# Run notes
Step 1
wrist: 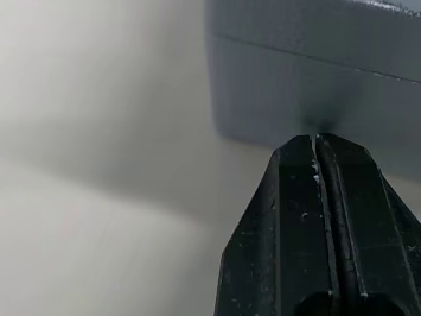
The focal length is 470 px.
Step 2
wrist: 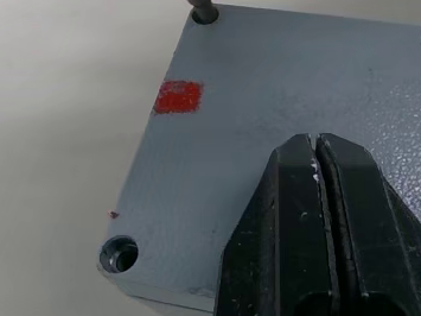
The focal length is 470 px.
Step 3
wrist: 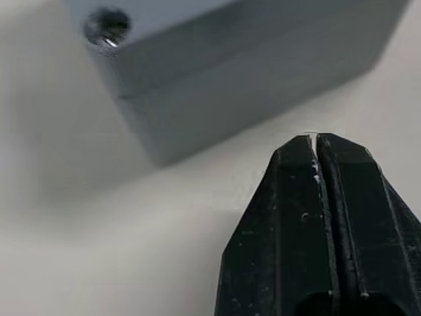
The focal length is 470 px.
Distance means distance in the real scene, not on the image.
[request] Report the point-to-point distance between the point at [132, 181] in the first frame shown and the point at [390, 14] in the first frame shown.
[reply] 7.8 centimeters
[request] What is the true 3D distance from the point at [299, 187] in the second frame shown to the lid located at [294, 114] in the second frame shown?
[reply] 2.9 centimeters
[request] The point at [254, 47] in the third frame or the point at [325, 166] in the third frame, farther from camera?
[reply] The point at [254, 47] in the third frame
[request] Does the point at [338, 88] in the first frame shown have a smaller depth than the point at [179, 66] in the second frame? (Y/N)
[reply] Y
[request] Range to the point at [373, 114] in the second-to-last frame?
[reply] 10.1 centimeters
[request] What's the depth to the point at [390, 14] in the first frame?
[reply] 6.2 centimeters
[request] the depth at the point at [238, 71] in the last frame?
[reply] 10.9 centimeters
